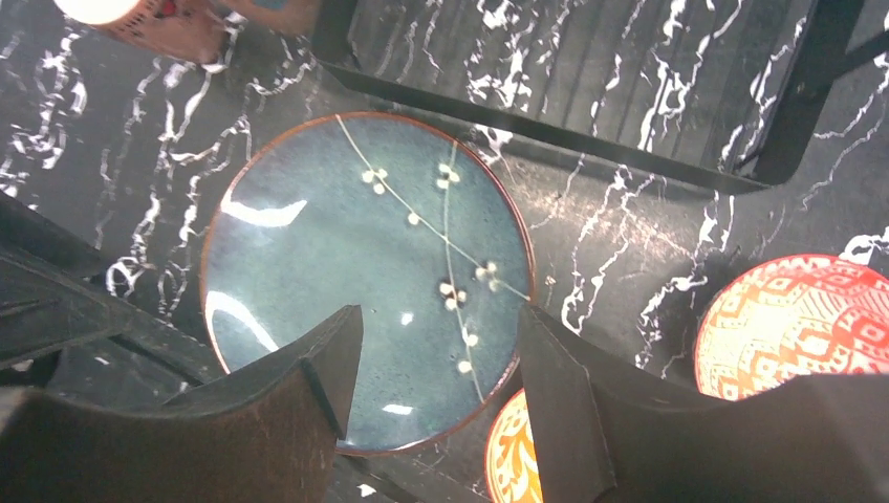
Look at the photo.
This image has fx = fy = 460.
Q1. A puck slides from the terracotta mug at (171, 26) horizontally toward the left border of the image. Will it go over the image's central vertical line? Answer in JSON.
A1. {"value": "no"}

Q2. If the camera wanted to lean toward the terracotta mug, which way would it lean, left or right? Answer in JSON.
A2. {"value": "left"}

